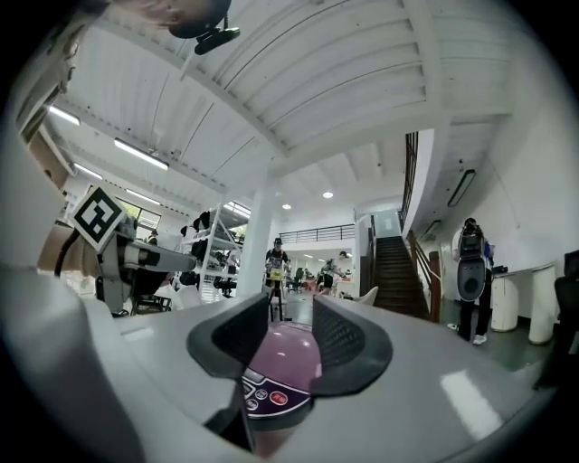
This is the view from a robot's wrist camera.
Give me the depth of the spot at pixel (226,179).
~269cm
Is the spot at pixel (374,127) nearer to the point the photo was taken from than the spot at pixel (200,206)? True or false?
true
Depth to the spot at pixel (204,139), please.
~170cm
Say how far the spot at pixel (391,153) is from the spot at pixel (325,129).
~483cm
